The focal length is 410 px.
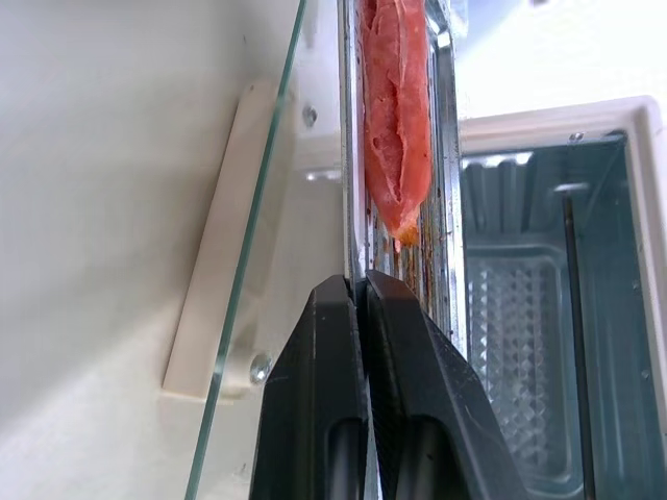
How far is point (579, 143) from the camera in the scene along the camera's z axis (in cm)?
26.4

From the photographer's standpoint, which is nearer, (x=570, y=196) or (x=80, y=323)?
(x=80, y=323)

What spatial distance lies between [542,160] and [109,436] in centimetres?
30.0

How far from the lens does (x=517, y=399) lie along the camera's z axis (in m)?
0.383

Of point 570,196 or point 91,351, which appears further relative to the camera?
point 570,196

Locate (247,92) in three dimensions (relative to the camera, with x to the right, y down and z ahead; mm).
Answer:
(-42, -82, 214)

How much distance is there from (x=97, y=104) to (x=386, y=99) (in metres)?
0.102

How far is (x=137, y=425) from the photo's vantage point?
0.148 m

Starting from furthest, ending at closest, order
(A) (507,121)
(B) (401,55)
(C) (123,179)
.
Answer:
(A) (507,121), (C) (123,179), (B) (401,55)

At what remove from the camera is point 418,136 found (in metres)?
0.106

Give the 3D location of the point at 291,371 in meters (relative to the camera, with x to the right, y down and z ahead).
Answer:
(-0.006, 0.019, 0.066)

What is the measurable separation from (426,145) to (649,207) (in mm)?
183

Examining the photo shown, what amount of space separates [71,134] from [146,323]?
71mm

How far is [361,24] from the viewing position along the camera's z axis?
11.4cm

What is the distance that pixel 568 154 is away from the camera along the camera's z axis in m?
0.274

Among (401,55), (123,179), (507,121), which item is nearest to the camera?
(401,55)

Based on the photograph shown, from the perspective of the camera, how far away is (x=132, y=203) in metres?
0.154

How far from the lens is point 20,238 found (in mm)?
117

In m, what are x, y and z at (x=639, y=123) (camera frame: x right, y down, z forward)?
(0.176, -0.071, 0.229)

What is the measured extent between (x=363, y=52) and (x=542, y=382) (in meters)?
0.375

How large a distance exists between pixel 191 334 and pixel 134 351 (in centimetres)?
2.3

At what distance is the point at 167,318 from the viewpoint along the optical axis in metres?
0.165

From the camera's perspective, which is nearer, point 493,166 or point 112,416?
point 112,416
